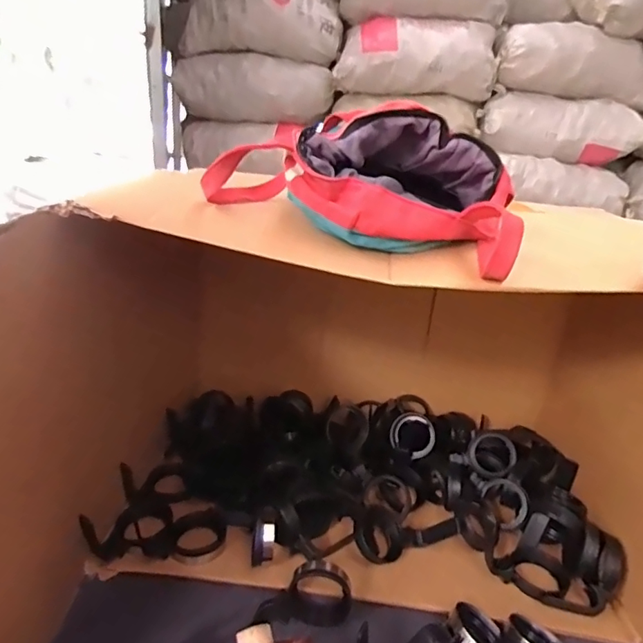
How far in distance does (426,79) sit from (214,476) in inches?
94.24

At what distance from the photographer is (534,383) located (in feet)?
2.72

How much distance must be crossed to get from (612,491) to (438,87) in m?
2.26

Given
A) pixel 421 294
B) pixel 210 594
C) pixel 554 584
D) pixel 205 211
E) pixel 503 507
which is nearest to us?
pixel 205 211

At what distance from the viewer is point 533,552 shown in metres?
0.64

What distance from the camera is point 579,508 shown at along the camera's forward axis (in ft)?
2.24

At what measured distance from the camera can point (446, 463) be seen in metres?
0.76

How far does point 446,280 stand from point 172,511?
0.49 meters

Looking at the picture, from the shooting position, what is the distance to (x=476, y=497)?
0.68 metres

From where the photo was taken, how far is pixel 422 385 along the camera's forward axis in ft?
2.83

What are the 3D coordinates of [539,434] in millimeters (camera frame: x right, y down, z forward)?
(374, 194, 824)

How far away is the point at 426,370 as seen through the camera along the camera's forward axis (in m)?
0.86

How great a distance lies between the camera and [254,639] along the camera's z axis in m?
0.40

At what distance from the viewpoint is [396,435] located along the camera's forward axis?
0.78 metres

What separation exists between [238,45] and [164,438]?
244.1 cm

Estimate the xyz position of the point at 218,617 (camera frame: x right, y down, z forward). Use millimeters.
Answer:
(-113, 323, 524)

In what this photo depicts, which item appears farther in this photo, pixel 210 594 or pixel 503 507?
pixel 503 507

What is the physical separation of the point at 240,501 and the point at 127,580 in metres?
0.18

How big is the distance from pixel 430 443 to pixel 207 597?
1.316 ft

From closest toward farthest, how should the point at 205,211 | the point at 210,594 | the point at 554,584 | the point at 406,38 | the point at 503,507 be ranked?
the point at 205,211 < the point at 210,594 < the point at 554,584 < the point at 503,507 < the point at 406,38

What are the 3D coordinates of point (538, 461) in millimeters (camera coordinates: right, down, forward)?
(368, 238, 815)

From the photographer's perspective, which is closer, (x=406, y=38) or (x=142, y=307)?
(x=142, y=307)
